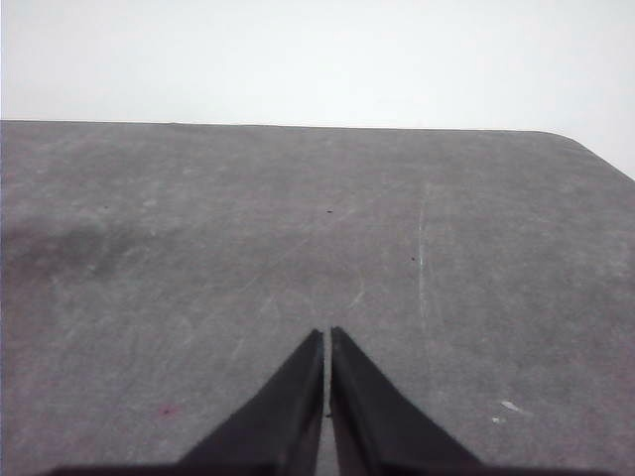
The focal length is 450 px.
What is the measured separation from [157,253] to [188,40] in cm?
39.7

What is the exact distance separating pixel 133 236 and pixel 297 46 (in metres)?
0.386

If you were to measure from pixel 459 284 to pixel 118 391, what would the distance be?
253 mm

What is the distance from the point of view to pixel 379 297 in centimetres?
34.2

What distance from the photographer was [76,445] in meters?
0.230

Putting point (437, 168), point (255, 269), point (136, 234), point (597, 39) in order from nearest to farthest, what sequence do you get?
point (255, 269), point (136, 234), point (437, 168), point (597, 39)

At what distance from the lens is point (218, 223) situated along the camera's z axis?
433mm

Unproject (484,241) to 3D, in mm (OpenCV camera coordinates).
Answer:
(147, 4, 417)

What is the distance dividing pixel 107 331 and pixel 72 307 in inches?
1.62

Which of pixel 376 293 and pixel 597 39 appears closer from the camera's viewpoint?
pixel 376 293

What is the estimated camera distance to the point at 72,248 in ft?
1.277

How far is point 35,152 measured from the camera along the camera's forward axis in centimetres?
58.0

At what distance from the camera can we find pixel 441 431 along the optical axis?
7.5 centimetres

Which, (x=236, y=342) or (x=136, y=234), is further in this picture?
(x=136, y=234)

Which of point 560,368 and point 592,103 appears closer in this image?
point 560,368

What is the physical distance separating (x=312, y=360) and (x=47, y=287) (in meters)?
0.316

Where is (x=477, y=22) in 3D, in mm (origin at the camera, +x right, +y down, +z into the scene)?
(210, -298, 627)

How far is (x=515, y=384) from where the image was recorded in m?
0.273

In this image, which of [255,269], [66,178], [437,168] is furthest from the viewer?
[437,168]

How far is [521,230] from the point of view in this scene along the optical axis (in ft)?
1.434

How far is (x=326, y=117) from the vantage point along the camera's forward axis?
2.294 feet

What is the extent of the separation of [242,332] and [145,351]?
0.202 ft

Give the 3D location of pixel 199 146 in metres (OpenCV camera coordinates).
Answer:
(-0.174, -0.125, 0.621)
